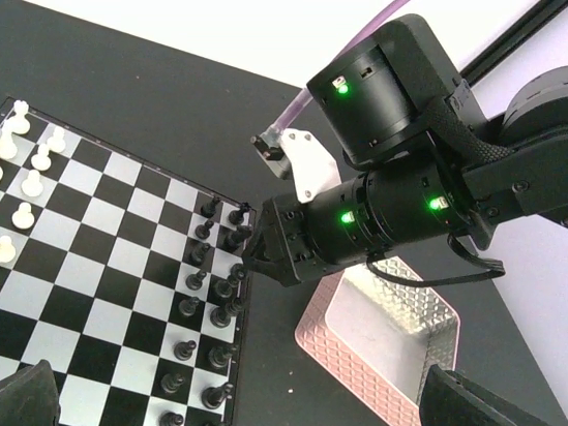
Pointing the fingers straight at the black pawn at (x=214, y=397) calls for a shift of 2.2 cm to the left and 17.3 cm down.
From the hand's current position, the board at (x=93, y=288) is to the left.
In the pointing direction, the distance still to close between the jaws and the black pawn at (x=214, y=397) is 16.8 cm.
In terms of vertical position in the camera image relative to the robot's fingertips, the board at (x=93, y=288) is further up.
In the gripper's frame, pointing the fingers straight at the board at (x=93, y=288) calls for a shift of 12.1 cm to the left and 9.9 cm down.
